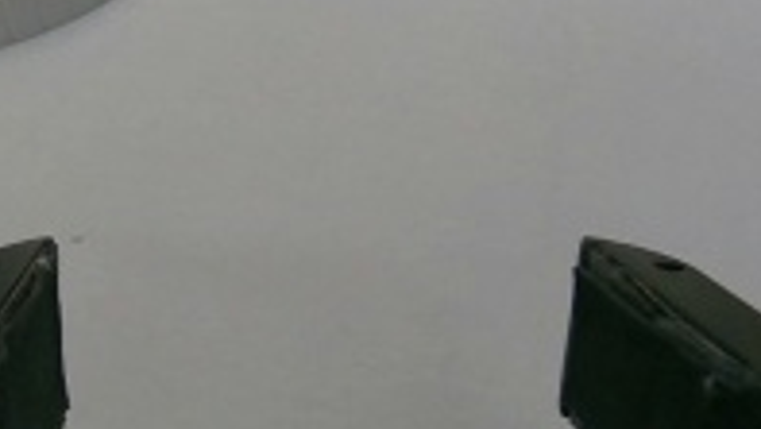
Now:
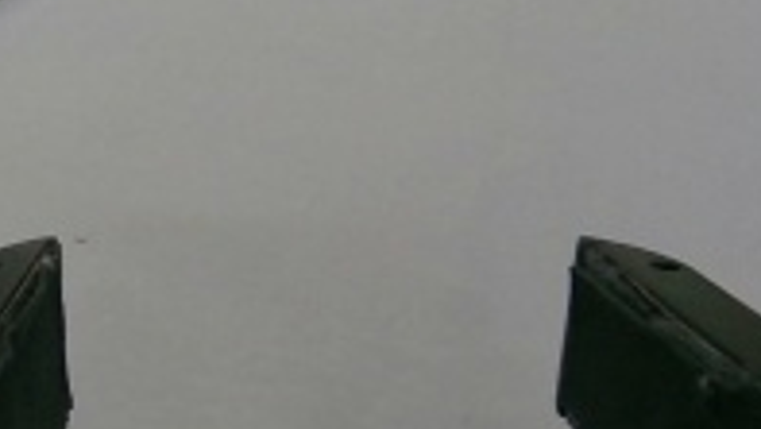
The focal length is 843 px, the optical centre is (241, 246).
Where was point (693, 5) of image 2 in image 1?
[740, 68]
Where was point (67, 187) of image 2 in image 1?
[139, 209]
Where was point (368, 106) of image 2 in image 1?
[428, 148]
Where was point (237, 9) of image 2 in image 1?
[301, 45]
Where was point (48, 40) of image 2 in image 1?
[119, 64]
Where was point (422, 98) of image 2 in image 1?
[480, 143]
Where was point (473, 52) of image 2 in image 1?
[528, 101]
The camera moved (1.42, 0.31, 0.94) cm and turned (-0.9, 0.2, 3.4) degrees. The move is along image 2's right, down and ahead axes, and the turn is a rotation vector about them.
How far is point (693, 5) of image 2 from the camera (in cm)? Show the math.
In image 1: (740, 68)
Lens distortion: small
With the camera's turn undone = (740, 68) rotated by (0.9, -0.2, -3.4) degrees = (726, 25)
Shift in x = 726 - 693 = 33 px
Pixels from centre = 726 - 241 = 485 px
Depth = (focal length × move right - pixels from centre × move ahead) / shift = (843 × 1.42 - 485 × 0.94) / 33 = (1197.06 - 455.9) / 33 = 741.16 / 33 = 22.5 cm
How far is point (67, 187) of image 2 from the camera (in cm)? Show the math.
In image 1: (139, 209)
Lens distortion: small
With the camera's turn undone = (139, 209) rotated by (0.9, -0.2, -3.4) degrees = (134, 202)
Shift in x = 134 - 67 = 67 px
Pixels from centre = 134 - 241 = -107 px
Depth = (focal length × move right - pixels from centre × move ahead) / shift = (843 × 1.42 - (-107) × 0.94) / 67 = (1197.06 - (-100.58)) / 67 = 1297.64 / 67 = 19.4 cm
